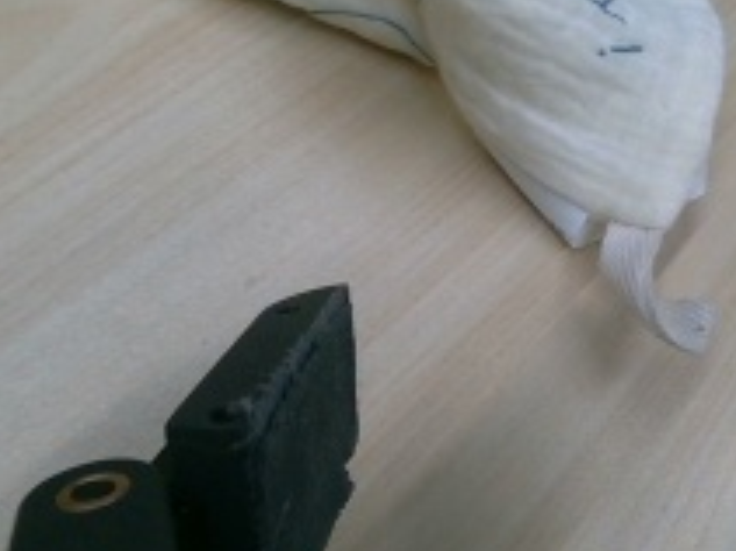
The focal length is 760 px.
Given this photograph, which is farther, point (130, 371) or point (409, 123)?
point (409, 123)

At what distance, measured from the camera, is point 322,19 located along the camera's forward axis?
0.170 m

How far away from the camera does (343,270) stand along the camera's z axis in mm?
145

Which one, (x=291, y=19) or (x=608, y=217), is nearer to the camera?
(x=608, y=217)

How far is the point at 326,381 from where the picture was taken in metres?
0.089

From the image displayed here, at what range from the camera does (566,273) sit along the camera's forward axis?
0.495 ft

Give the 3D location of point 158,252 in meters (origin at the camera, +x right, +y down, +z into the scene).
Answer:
(-0.036, -0.004, 0.142)

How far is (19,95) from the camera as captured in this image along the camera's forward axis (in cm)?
15.2

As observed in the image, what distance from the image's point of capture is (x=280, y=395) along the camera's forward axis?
0.250 ft

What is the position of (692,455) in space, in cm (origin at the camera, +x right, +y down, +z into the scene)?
(6.2, 3.5, 13.7)

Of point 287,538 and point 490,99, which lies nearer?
point 287,538

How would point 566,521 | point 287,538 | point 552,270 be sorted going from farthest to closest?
point 552,270 → point 566,521 → point 287,538

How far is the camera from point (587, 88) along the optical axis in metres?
0.139

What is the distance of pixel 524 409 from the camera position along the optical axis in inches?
5.40

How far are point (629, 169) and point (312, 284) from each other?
0.065 m

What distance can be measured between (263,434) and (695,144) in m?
0.111

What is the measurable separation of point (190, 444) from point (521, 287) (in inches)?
3.59

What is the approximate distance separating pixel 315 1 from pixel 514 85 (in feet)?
0.153

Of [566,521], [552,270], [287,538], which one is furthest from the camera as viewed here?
[552,270]

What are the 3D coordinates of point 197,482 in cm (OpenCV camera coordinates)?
(-1.5, 1.9, 7.1)

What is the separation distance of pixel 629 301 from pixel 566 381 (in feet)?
0.072

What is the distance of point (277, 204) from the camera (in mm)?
149

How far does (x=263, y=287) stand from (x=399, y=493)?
0.144ft
